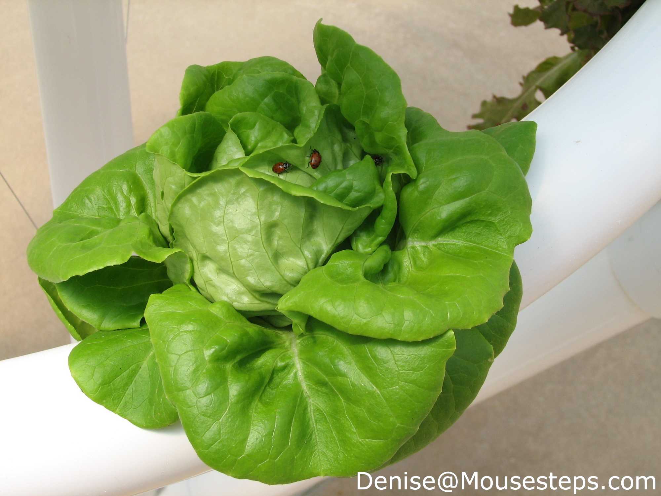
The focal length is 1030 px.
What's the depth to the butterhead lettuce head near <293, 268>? 50.9cm.
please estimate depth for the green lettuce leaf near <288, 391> 49.9cm.
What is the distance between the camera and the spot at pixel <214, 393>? 47.9cm.
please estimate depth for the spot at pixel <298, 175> 50.0cm.
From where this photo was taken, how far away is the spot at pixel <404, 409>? 47.9cm.
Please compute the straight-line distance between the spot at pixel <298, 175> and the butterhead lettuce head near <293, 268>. 4.6cm.
